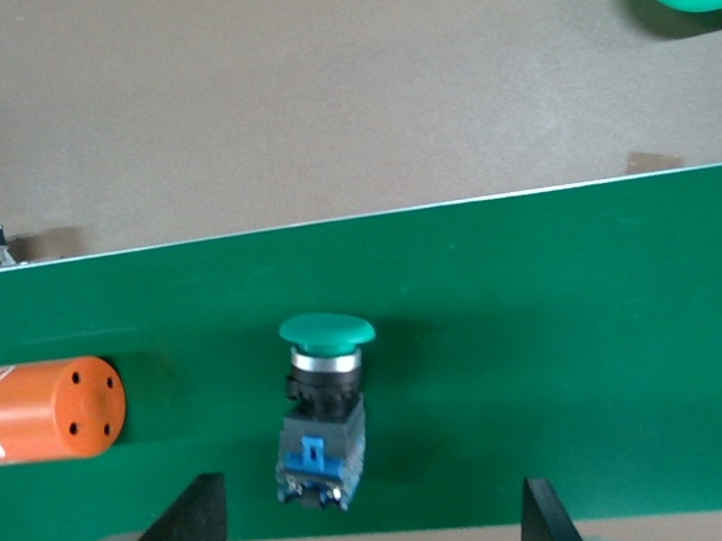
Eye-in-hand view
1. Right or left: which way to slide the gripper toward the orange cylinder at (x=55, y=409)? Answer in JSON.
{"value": "left"}
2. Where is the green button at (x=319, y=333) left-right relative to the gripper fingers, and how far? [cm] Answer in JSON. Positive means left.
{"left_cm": 2.6}
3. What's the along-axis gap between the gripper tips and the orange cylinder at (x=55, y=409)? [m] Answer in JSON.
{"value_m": 0.047}
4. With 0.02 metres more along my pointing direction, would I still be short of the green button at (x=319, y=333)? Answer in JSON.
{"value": true}
